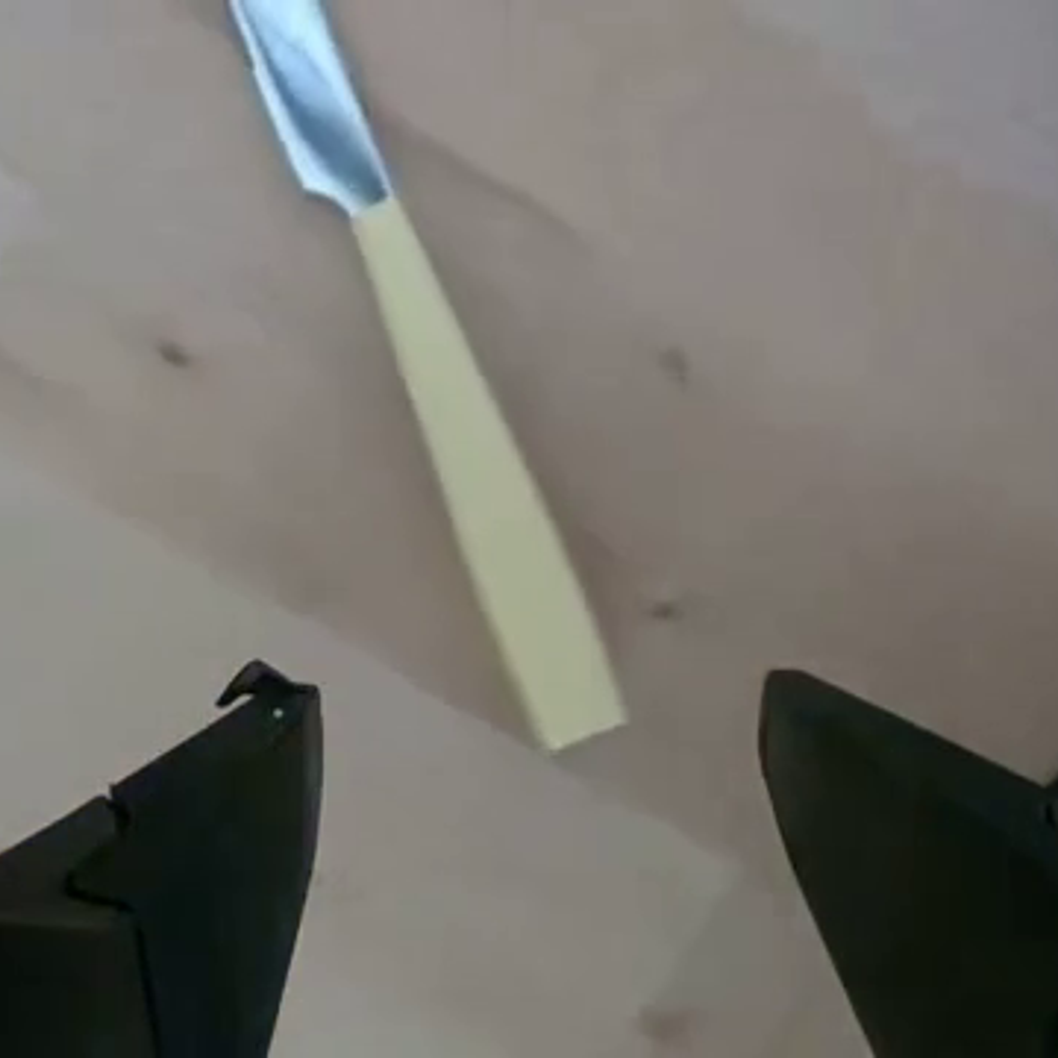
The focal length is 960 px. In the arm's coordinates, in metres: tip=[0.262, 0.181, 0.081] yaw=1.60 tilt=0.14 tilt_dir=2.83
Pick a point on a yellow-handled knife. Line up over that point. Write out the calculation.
Yellow-handled knife: at (451, 442)
Going straight down, the gripper lands at: (483, 539)
Error right in the image ≈ -0.006 m
Error up in the image ≈ 0.019 m
Image right, in the arm's axes = (cos(yaw), sin(yaw)) = (cos(1.60), sin(1.60)) = (-0.029, 1.000)
Image up, in the arm's axes = (-sin(yaw), cos(yaw)) = (-1.000, -0.029)
Move = error right * image right + error up * image up = -0.006 * (-0.029, 1.000) + 0.019 * (-1.000, -0.029) = (-0.019, -0.007) m
Target = tip + move = (0.262, 0.181) + (-0.019, -0.007) = (0.243, 0.174) m
Distance to move = sqrt((-0.019)^2 + (-0.007)^2) = 0.02025 m
Lined up before the move (within 0.02 m)? 0.02025 >= 0.02, so no
